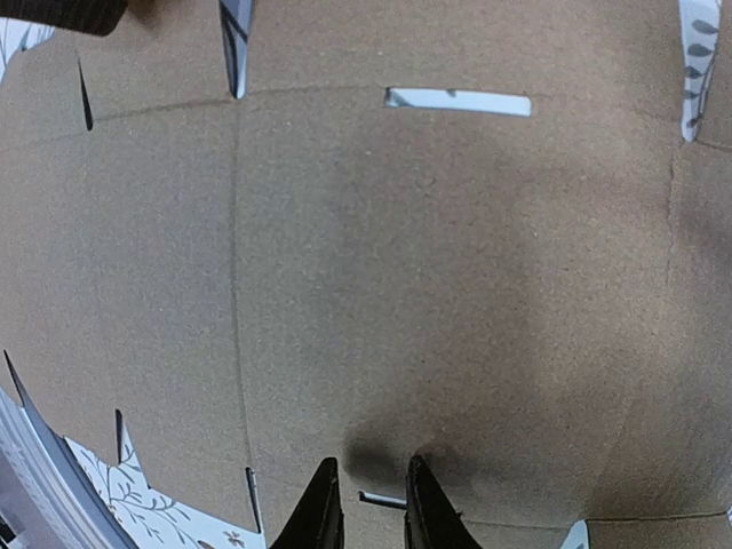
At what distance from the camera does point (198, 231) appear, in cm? 9.6 cm
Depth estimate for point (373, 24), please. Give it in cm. 7.4 cm
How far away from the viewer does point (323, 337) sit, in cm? 9.3 cm
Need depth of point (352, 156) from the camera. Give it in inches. 3.2 in
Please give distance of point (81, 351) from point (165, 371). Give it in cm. 5.2 cm
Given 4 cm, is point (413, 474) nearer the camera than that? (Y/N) N
